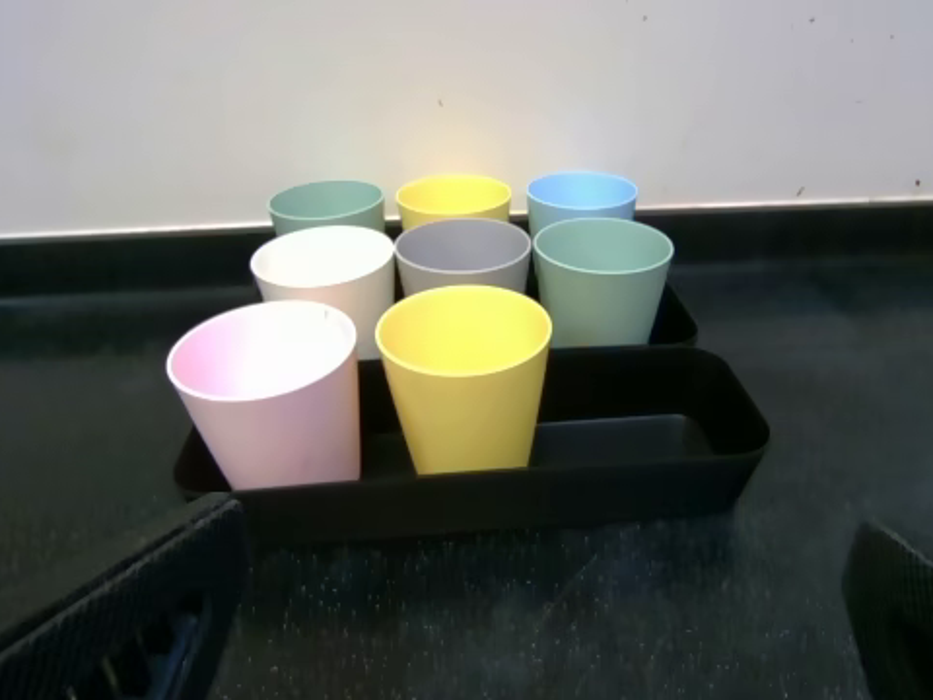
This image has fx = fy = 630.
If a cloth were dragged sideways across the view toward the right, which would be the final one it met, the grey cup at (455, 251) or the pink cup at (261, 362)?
the grey cup
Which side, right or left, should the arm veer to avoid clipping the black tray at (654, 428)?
left
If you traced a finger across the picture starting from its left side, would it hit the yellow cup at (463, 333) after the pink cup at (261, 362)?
yes
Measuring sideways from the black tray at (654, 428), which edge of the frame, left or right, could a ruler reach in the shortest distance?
right
